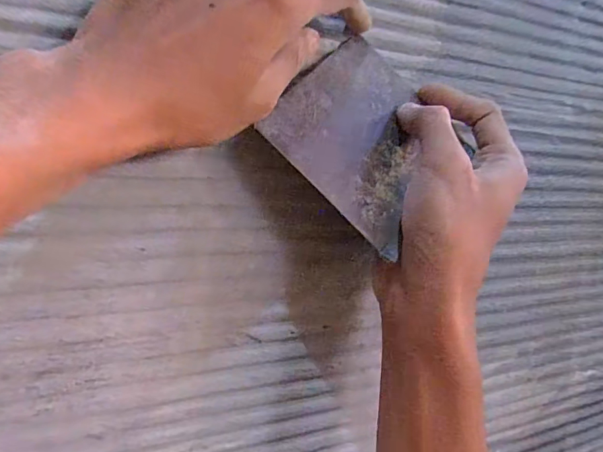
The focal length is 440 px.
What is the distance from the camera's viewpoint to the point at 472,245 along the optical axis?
0.722ft

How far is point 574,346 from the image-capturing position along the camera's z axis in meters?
0.395

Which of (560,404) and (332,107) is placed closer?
(332,107)

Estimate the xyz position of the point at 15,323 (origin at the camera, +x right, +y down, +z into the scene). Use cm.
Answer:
(-13.7, 4.7, 21.2)

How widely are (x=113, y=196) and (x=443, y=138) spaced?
169mm

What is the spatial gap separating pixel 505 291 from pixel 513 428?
120 mm

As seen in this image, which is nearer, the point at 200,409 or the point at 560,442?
the point at 200,409

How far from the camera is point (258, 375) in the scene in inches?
10.53

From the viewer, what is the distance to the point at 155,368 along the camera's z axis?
24.3 cm

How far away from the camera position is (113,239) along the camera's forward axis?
0.741 ft

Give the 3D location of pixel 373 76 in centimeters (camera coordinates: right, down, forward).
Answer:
(4.3, -9.0, 26.5)

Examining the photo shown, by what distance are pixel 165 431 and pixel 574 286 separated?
0.349m

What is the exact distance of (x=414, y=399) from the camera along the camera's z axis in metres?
0.222

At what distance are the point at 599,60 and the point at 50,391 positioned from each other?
463 millimetres

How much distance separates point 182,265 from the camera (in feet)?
0.797

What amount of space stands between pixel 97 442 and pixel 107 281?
3.38 inches

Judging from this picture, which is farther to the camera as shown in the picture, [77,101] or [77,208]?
[77,208]

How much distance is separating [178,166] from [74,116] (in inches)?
3.20

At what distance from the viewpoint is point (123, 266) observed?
0.755ft

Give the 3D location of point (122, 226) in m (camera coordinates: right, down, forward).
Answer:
(-0.092, 0.000, 0.227)

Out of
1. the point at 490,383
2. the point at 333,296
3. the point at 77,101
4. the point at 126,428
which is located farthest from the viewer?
the point at 490,383

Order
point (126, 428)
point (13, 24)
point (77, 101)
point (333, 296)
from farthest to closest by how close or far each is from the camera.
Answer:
point (333, 296)
point (126, 428)
point (13, 24)
point (77, 101)

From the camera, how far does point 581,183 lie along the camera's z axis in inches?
14.94
